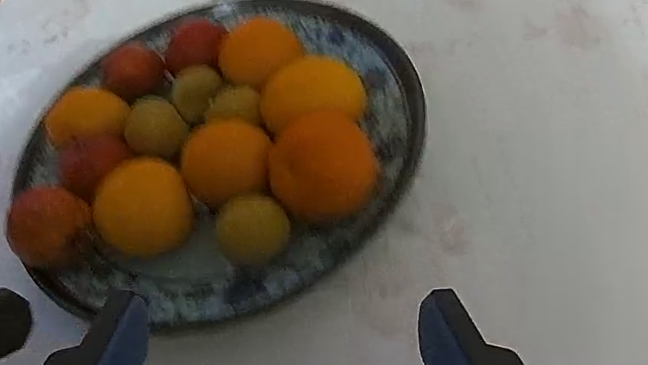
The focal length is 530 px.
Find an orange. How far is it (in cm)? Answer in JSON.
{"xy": [325, 172], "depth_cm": 16.0}
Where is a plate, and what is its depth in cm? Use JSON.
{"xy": [187, 289], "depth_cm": 17.5}
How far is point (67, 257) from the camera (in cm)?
17.1
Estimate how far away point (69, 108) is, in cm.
21.1
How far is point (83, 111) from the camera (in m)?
0.209
